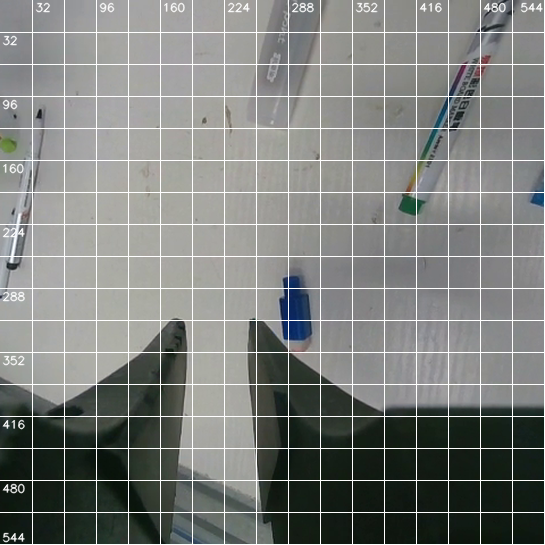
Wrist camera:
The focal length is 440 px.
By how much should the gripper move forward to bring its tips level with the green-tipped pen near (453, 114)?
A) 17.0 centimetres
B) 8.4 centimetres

B)

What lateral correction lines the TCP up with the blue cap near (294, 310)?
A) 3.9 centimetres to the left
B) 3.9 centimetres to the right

B)

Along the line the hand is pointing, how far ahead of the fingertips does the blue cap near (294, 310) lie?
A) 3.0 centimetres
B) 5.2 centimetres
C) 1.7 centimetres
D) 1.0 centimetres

B)

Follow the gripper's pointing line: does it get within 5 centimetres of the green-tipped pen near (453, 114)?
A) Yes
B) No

B)

